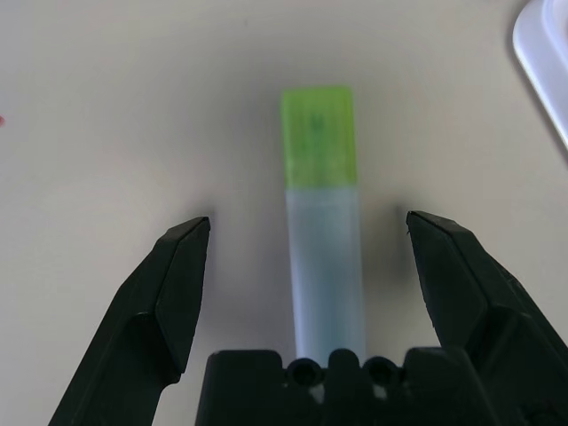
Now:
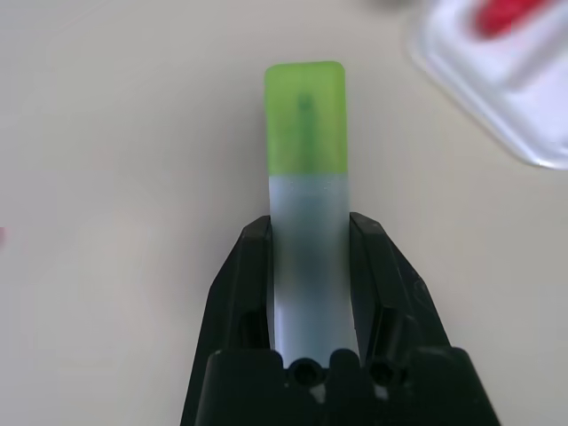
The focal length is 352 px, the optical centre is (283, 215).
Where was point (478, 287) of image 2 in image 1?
hidden
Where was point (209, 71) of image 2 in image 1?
[279, 16]
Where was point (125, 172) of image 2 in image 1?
[162, 105]
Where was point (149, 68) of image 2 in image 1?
out of view
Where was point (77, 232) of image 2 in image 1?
[96, 158]
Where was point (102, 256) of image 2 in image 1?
[118, 190]
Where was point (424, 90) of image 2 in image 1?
[505, 96]
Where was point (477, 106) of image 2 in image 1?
[555, 127]
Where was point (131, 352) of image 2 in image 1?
hidden
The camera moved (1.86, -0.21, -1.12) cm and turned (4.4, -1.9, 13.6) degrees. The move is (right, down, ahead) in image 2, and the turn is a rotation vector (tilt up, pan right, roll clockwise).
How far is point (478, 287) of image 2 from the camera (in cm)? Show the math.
Match in image 1: hidden, so can't triangulate
Depth ≈ 14.4 cm
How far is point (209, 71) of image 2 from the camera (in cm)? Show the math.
Match in image 1: (279, 16)
Lens distortion: small
Without the rotation = (279, 16) rotated by (-4.4, 1.9, -13.6) degrees = (249, 55)
Parallax in x = 249 - 209 = 40 px
Pixels from centre = 249 - 283 = -34 px
Depth = (focal length · move right - pixels from centre · move ahead) / parallax = (352 · 1.86 - (-34) · (-1.12)) / 40 = (654.72 - 38.08) / 40 = 616.64 / 40 = 15.4 cm
